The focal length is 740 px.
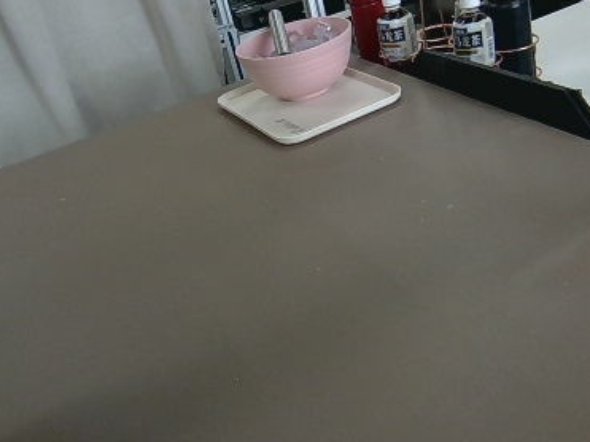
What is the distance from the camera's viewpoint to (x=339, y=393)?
60.7 cm

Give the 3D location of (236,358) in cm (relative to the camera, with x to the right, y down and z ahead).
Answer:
(-5.4, 12.5, 67.9)

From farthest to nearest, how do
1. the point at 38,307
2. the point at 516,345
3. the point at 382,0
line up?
the point at 382,0, the point at 38,307, the point at 516,345

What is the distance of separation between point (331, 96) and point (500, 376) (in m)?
0.70

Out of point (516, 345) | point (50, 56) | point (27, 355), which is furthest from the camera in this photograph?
point (50, 56)

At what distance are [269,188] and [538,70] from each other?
0.62 m

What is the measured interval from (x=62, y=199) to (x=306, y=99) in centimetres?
41.2

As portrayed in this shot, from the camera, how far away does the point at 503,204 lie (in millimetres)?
790

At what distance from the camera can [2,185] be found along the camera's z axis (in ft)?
4.01

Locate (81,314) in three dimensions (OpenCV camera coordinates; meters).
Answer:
(-0.231, 0.101, 0.810)

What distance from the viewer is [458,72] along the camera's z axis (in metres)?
1.08

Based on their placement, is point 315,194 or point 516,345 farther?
point 315,194

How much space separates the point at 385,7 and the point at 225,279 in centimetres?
68.2

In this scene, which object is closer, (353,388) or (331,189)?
(353,388)

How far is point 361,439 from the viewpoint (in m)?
0.56

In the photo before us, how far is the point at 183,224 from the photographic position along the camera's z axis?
3.070 ft

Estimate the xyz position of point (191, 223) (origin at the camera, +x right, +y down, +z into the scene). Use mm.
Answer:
(-131, 3, 935)

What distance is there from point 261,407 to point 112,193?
55.7 cm

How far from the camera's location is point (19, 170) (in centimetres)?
125.8

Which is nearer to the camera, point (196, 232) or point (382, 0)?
point (196, 232)

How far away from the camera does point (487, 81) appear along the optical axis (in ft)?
3.35

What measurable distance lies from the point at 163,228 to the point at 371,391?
0.43 metres

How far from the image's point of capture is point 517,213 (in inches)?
30.21
